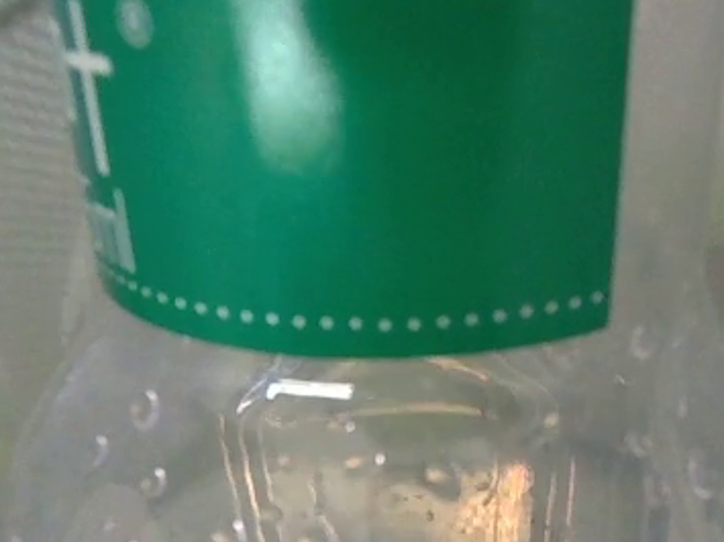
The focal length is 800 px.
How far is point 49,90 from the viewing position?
16.3 cm

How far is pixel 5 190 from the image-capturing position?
162 mm

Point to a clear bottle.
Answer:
(406, 479)

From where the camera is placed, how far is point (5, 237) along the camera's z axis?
164 millimetres

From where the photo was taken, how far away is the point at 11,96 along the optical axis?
15.9cm

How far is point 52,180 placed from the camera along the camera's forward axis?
0.169 metres
